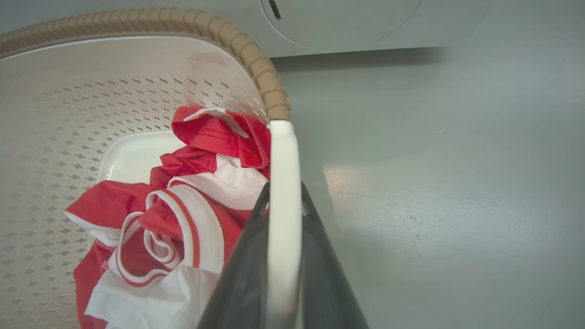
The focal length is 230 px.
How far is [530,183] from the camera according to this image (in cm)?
19.7

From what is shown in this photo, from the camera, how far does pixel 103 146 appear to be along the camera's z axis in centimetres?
24.6

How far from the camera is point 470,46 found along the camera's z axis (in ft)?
0.74

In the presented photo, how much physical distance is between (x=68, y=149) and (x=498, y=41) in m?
0.45

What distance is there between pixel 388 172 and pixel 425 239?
0.07 metres

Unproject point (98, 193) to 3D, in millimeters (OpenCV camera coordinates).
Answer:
(-148, 10, 166)

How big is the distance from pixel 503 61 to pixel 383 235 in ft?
0.70

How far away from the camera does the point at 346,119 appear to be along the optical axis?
0.747 feet

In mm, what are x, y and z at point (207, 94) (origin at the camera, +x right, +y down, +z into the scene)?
(-66, -67, 173)

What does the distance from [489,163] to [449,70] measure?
0.334ft

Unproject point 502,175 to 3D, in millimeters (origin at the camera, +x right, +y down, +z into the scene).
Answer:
(194, -5, 203)

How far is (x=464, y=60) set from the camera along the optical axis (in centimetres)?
22.5

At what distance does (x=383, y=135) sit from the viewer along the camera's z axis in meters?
0.23

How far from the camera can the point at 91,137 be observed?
231 mm

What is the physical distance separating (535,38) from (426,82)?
0.12 metres

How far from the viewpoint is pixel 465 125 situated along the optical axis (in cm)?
21.6

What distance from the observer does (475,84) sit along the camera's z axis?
0.22 m

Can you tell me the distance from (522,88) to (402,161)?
0.14 m
